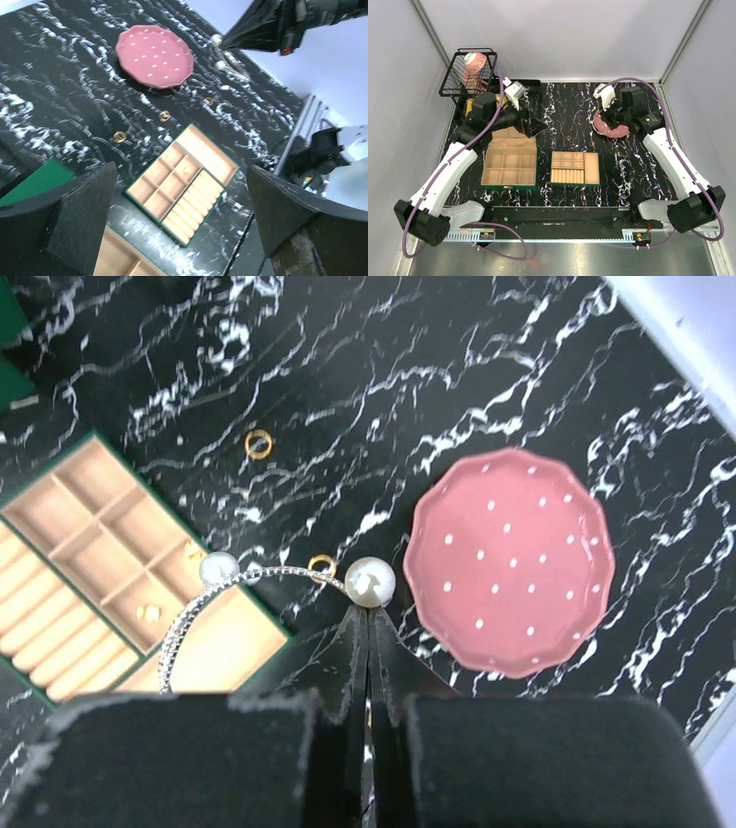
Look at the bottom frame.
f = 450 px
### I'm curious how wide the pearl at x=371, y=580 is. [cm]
1.6

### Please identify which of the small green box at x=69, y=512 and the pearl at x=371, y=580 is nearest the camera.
pearl

